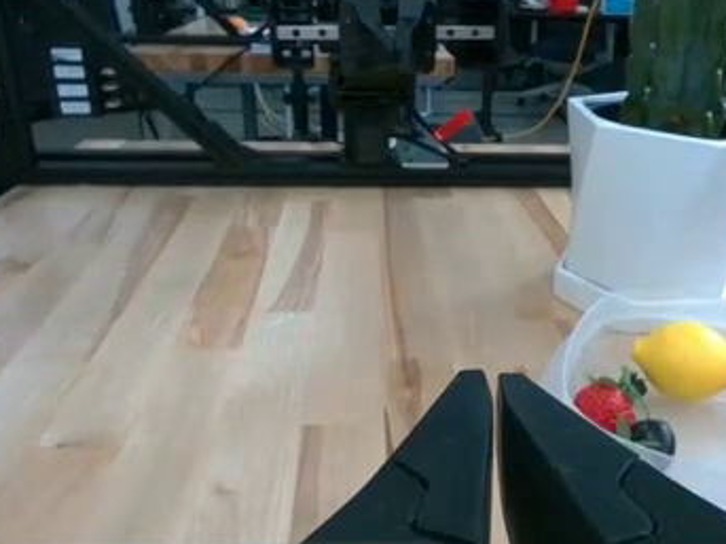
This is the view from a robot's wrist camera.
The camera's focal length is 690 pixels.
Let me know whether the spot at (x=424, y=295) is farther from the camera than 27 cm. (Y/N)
Y.
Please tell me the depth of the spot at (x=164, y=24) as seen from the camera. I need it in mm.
About 2205 mm.
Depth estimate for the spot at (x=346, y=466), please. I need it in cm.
About 34.0 cm.
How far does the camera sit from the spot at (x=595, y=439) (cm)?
About 7.9 cm.
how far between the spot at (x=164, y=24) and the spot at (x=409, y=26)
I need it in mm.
About 1895 mm.
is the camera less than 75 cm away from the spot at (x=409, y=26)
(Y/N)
Y.
